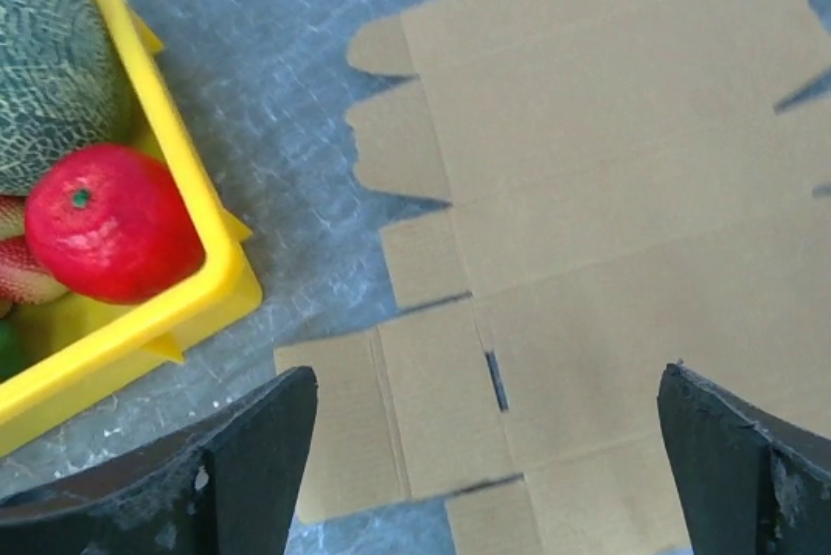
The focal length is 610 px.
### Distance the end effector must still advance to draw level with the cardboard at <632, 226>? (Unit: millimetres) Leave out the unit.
147

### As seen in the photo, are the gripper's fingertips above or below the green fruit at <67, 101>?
below

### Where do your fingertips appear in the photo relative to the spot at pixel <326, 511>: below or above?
above

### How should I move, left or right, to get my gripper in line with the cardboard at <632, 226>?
right

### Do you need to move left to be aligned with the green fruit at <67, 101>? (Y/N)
Y

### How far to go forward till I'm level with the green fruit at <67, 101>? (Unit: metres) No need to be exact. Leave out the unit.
0.18

